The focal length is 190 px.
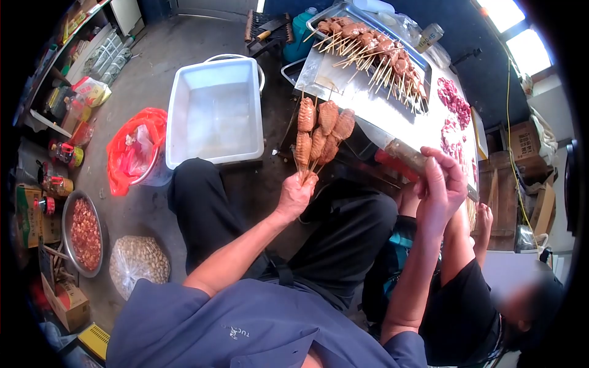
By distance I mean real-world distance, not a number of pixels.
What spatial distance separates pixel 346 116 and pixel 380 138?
0.349 ft

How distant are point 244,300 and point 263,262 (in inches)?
7.46

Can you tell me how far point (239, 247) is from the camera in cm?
33.4

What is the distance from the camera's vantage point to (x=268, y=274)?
0.405 metres

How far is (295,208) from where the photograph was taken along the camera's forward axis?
14.99 inches

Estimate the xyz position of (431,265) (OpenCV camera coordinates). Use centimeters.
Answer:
(21.7, 12.1, 22.0)

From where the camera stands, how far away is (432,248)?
0.694 feet

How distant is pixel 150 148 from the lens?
492 mm

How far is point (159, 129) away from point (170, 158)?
20.3cm

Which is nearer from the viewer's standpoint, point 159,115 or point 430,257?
point 430,257

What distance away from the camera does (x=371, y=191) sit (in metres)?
0.449

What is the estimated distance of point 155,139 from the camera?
496 mm

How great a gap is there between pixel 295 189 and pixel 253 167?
46.3 cm

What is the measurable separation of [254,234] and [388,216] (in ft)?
0.960

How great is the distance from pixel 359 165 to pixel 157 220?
3.244 ft

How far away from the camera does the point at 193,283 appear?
26.3cm

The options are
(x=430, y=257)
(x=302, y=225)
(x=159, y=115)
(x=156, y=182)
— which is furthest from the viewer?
(x=302, y=225)

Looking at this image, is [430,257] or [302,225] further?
[302,225]

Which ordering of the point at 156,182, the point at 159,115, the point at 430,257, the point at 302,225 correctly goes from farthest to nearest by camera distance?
the point at 302,225 > the point at 156,182 > the point at 159,115 > the point at 430,257

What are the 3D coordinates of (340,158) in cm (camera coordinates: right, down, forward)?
(23.1, -14.7, 89.7)

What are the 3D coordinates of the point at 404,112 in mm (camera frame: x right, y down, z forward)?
(298, -206, 412)

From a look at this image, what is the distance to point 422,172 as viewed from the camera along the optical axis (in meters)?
0.219
